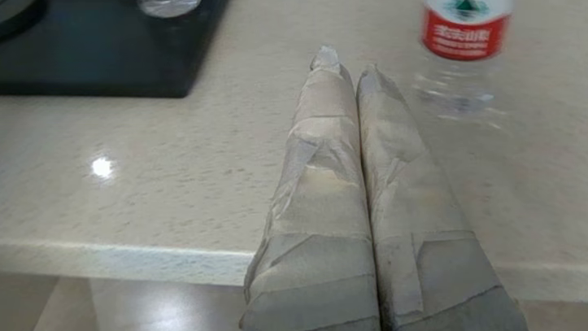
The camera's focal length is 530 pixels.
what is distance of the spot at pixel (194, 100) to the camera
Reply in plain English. About 450 millimeters.
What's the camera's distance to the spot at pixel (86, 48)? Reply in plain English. I'd estimate 508 millimeters.
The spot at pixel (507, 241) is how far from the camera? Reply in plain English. About 337 millimeters.
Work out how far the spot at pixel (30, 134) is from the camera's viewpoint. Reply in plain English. Roughly 432 millimeters.
